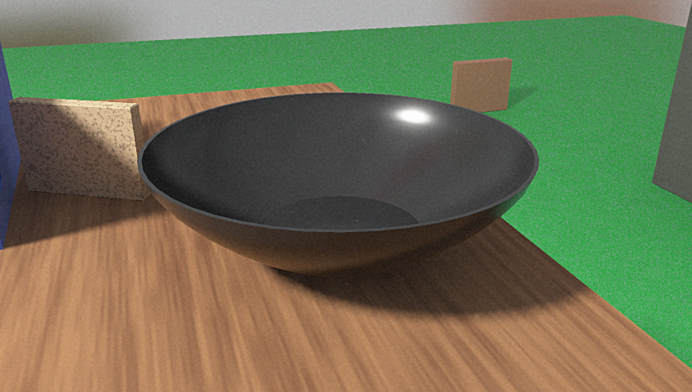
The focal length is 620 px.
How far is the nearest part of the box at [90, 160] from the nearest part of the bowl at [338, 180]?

roughly 3.4 cm

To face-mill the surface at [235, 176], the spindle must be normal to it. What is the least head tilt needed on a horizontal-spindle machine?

roughly 50 deg

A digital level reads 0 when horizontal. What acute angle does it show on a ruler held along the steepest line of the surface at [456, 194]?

roughly 39 deg

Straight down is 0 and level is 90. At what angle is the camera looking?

roughly 66 deg

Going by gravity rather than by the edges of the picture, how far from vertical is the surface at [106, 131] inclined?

roughly 0 deg

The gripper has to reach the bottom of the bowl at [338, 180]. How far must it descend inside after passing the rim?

roughly 5.2 cm

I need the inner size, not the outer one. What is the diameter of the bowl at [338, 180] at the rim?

roughly 19.7 cm

